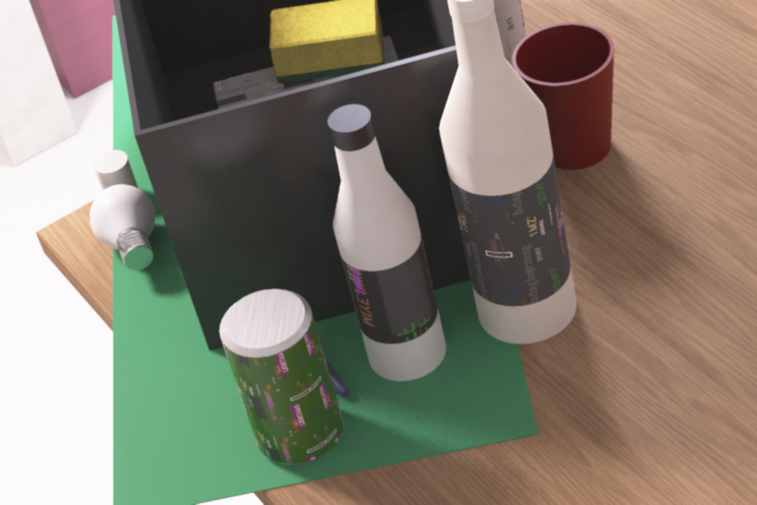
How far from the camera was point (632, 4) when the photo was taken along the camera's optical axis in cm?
173.1

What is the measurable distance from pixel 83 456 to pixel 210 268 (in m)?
1.313

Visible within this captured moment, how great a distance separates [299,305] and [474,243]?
142 millimetres

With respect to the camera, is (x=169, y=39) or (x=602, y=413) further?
(x=169, y=39)

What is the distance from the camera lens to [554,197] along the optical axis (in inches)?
54.04

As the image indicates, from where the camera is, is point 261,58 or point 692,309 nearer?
point 692,309

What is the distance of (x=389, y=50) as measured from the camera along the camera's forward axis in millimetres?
1671

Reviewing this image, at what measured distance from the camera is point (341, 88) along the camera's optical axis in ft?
4.464

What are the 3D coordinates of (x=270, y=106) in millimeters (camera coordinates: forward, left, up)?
(1358, 77, 104)

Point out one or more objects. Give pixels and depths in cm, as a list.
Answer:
- cup [575,100]: 151.7 cm
- bottle [505,187]: 133.6 cm

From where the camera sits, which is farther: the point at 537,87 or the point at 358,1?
the point at 358,1

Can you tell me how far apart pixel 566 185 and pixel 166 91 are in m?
0.407

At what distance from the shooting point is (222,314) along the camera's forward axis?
1.477m

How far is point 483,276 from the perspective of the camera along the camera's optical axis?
1.407 meters

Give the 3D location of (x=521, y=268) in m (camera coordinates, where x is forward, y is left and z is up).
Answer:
(1.389, -0.104, -0.012)

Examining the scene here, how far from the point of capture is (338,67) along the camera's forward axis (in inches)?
64.95

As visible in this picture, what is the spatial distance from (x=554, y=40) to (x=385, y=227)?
311 mm

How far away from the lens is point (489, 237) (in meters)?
1.372
